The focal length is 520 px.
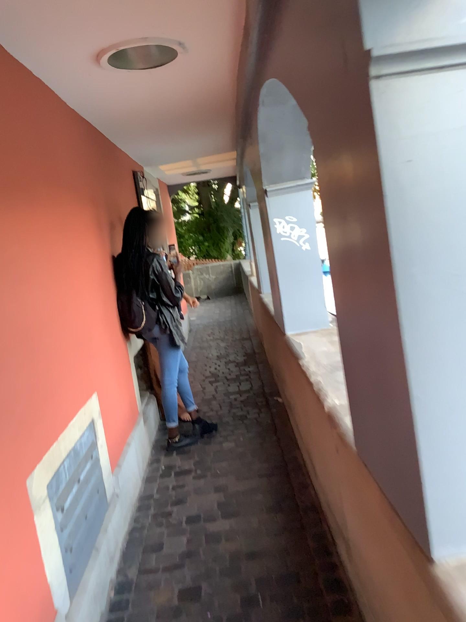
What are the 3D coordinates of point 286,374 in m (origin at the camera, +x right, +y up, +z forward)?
(0.37, -0.47, 3.48)

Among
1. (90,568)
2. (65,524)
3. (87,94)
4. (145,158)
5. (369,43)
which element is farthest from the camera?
(145,158)

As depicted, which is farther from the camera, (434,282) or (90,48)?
(90,48)

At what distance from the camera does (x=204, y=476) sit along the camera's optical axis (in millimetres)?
3096

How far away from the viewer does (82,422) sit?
7.09 ft

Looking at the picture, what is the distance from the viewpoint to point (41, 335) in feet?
6.03

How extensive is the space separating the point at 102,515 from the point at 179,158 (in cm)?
355

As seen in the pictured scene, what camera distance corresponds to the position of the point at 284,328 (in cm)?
343

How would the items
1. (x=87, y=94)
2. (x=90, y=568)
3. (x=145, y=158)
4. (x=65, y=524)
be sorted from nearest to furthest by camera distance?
1. (x=65, y=524)
2. (x=90, y=568)
3. (x=87, y=94)
4. (x=145, y=158)

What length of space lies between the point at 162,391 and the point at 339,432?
70.3 inches

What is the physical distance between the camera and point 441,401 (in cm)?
98

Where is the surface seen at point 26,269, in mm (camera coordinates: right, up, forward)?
(-711, 119, 1791)

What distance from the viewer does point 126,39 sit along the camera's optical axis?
6.50ft

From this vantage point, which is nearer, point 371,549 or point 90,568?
point 371,549

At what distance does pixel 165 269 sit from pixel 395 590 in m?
2.51

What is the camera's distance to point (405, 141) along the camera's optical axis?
90cm

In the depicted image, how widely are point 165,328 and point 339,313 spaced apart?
2.04 m

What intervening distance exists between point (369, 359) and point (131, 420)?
230 centimetres

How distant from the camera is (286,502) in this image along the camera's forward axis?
2678mm

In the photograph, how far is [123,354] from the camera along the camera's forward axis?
321 centimetres

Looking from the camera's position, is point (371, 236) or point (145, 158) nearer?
point (371, 236)

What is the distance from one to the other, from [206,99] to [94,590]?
8.15ft

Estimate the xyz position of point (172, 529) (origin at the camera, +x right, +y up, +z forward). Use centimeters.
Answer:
(-30, -112, 257)
